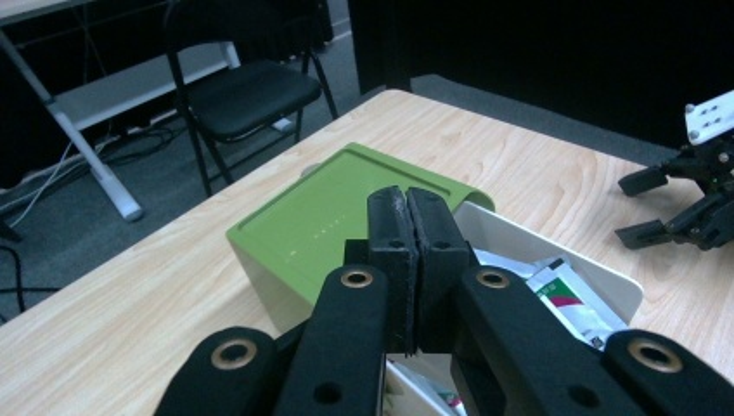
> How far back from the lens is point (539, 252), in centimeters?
25.5 centimeters
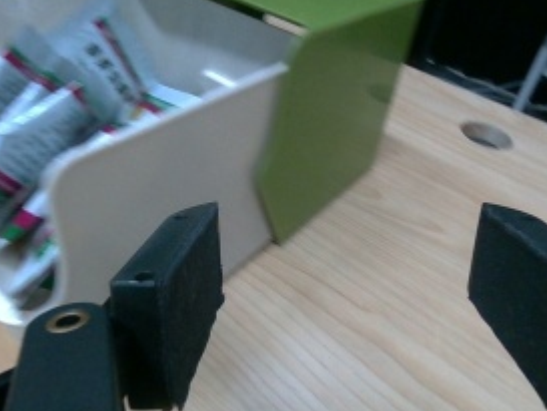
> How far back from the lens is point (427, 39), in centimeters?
175.6 centimeters
